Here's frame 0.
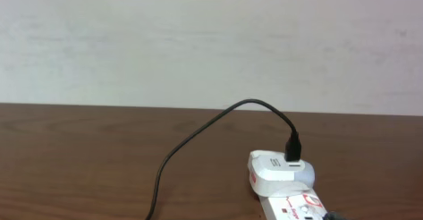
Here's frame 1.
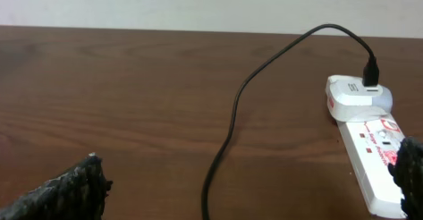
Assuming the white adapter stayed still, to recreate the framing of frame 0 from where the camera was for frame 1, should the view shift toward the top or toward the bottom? toward the top
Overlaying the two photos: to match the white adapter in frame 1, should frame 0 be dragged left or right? right
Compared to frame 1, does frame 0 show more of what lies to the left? no
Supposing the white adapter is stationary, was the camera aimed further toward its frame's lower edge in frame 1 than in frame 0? yes
